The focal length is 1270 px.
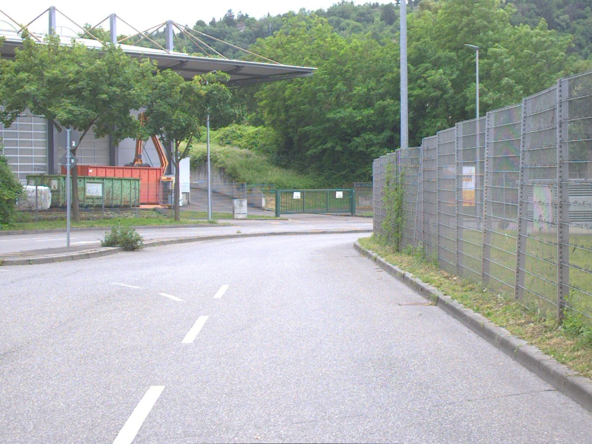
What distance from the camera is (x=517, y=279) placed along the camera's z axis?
52.7 ft

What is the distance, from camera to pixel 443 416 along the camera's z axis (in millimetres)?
8863

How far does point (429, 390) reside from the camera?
1006 centimetres

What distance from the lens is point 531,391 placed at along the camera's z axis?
32.6 feet

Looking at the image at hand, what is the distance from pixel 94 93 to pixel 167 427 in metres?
52.8

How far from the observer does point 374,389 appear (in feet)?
33.1

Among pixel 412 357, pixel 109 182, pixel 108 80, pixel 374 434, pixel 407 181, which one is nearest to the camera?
pixel 374 434

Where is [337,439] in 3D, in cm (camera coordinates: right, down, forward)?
(27, 136, 800)

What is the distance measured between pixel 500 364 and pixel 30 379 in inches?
165

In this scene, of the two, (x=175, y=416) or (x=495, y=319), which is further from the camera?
(x=495, y=319)

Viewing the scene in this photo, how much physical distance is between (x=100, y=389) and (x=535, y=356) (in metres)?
3.96

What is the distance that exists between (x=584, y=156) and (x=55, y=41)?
61253 mm

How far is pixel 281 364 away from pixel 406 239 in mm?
19790

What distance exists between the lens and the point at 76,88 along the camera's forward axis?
57900 mm

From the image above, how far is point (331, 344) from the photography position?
514 inches

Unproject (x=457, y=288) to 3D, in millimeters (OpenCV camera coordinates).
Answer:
(2356, 966, 18517)

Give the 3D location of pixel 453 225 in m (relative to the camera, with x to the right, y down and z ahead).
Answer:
(2.77, 0.06, 22.33)

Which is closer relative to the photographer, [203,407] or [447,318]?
[203,407]

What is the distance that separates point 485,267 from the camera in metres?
18.6

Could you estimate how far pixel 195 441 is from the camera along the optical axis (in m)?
7.90

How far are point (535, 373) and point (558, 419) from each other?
225 cm

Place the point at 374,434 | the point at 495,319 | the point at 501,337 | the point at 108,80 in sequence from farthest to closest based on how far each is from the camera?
the point at 108,80 → the point at 495,319 → the point at 501,337 → the point at 374,434

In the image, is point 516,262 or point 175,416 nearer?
point 175,416
